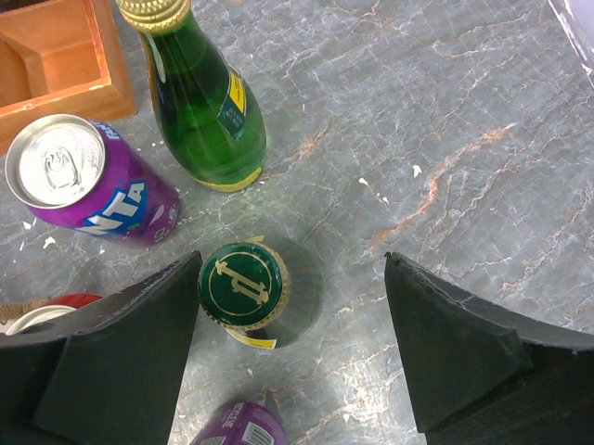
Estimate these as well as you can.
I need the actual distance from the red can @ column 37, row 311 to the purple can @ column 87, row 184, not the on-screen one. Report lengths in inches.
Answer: 2.7 inches
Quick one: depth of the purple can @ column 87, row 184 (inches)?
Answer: 7.5 inches
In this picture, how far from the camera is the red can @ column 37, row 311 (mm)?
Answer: 174 millimetres
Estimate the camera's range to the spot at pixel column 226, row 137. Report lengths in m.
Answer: 0.212 metres
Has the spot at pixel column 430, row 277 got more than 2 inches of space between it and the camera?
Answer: Yes
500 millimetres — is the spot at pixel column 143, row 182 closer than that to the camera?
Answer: Yes
